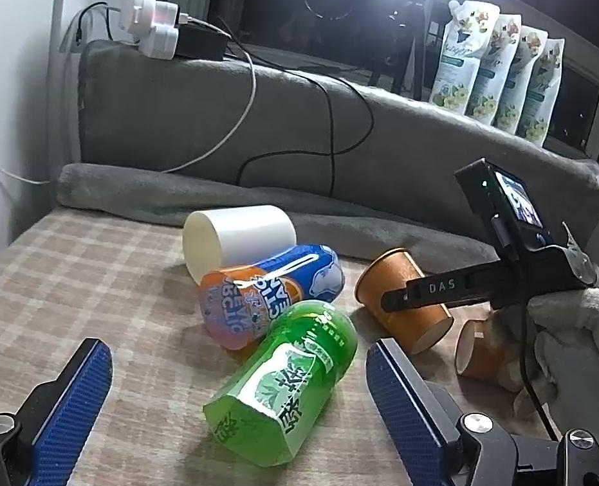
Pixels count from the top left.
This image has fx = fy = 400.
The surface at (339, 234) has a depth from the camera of 48.3 centimetres.
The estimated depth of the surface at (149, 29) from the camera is 39.3 centimetres.
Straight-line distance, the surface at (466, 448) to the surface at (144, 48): 48.5 centimetres.
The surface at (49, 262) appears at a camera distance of 33.9 centimetres.
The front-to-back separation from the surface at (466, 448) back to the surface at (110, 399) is 15.9 centimetres.
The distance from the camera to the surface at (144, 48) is 40.6 centimetres.
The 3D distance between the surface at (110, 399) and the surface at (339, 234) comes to 32.7 centimetres.
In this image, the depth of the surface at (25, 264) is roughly 32.4 centimetres.
